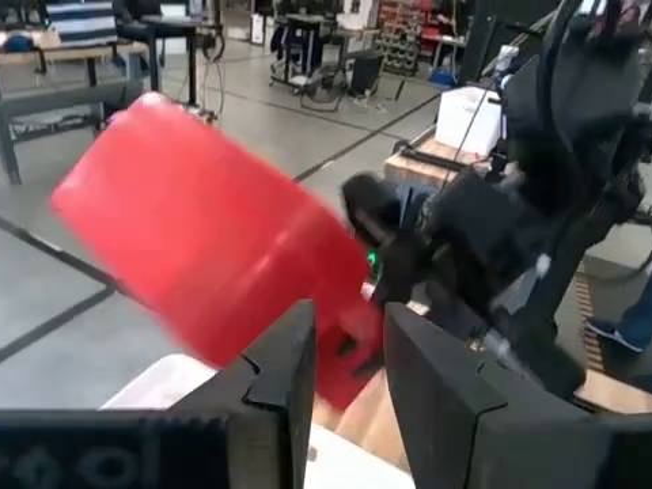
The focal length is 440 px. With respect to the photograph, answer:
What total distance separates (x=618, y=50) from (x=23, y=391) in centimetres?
201.4

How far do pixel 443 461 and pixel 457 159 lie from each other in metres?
1.887

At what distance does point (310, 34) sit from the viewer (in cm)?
557.5

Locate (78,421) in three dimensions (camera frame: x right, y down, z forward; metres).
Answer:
(-0.020, 0.014, 0.034)

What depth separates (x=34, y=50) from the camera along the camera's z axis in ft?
8.869

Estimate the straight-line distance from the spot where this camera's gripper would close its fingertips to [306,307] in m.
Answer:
0.016

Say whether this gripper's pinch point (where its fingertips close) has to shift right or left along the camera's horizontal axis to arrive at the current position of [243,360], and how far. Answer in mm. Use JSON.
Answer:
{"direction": "left", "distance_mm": 21}

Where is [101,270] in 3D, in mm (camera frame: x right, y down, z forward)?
(-1200, 141, 2308)

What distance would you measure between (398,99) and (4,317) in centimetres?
548.6

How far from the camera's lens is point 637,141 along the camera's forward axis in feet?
0.931

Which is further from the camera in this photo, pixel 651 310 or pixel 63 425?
pixel 651 310

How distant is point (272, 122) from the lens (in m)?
4.803

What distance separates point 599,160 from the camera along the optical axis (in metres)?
0.261

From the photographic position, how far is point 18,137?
10.047ft

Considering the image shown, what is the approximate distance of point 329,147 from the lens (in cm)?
434.1

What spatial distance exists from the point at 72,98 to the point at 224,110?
2.023m

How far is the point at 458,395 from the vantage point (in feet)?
0.214

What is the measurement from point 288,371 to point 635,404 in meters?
0.955

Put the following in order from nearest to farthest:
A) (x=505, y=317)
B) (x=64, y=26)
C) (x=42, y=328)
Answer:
(x=505, y=317)
(x=42, y=328)
(x=64, y=26)

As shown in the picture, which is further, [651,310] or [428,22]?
[428,22]

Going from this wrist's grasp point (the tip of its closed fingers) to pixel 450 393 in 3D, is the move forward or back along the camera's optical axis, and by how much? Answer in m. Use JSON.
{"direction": "back", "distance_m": 0.041}

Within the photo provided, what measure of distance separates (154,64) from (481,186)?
400.6cm

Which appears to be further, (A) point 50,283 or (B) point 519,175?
(A) point 50,283

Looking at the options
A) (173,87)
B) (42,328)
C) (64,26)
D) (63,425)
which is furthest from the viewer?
(173,87)

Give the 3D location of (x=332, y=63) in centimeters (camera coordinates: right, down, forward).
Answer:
(7.7, -238.4, 580.0)

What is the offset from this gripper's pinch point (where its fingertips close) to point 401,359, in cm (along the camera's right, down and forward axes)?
(0.8, 0.4, -1.8)

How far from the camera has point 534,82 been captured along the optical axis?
0.250 m
